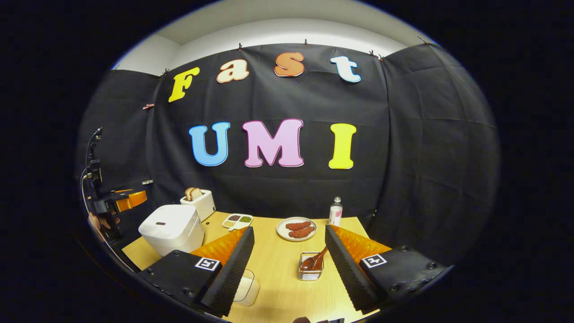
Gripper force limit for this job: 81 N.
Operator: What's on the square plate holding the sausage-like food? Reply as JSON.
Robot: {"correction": "The plate is round, not square", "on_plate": "reddish-brown sausage-like food"}
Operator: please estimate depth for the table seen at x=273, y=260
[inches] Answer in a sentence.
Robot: The camera is separated from the table seen at x=273, y=260 by 17.7 inches.
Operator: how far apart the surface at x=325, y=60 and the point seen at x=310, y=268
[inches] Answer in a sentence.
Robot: The distance of the surface at x=325, y=60 from the point seen at x=310, y=268 is about 51.5 inches.
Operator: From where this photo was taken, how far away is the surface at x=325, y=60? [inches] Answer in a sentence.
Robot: The surface at x=325, y=60 lies at roughly 30.1 inches from the camera.
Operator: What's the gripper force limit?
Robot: 81 N
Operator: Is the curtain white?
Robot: No, the curtain is black.
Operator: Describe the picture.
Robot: A fisheye view shows two gripper fingers over a wooden table with food, dishes and a white appliance, in front of a black curtain with colourful letters spelling "Fast UMI".
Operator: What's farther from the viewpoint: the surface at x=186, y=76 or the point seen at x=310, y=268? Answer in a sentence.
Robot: Ranking the surface at x=186, y=76 and the point seen at x=310, y=268 by depth, the farther comes out as the surface at x=186, y=76.
